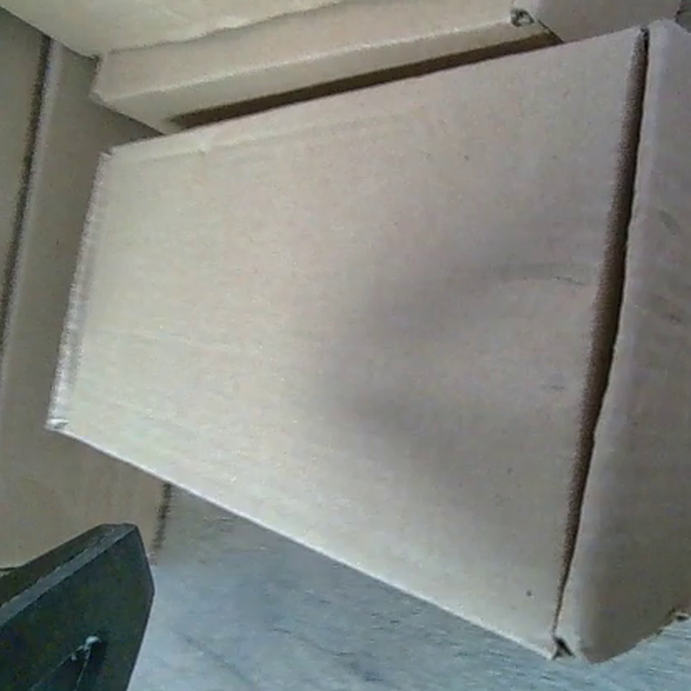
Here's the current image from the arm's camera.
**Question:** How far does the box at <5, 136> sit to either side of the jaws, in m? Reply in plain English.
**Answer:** Laterally, the box at <5, 136> lies away from the gripper tips by 0.145 metres left.

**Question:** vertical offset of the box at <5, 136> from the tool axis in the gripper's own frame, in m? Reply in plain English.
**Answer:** The gripper's vertical error to the box at <5, 136>, expressed in its own frame, is 0.039 metres up.

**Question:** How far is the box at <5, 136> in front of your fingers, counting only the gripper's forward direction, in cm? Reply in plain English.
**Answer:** The gripper's remaining advance to be level with the box at <5, 136> is 14.5 centimetres.

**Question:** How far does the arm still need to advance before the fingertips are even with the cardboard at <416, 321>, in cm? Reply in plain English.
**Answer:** Depth-wise, along the approach, the cardboard at <416, 321> lies in front of the fingers by 2.9 centimetres.

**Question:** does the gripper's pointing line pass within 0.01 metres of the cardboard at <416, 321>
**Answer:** no

